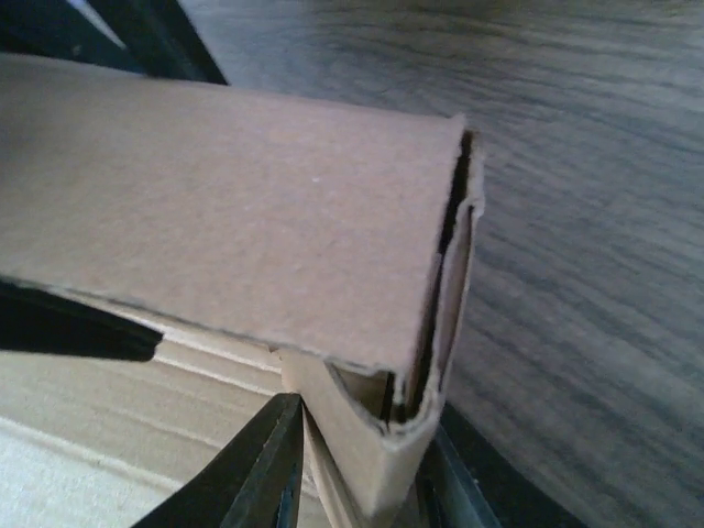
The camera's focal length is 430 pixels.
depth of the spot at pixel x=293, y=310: 1.6 inches
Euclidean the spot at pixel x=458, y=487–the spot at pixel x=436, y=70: 7.4 inches
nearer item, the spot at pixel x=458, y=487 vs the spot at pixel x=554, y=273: the spot at pixel x=458, y=487
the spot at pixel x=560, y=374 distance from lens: 4.8 inches
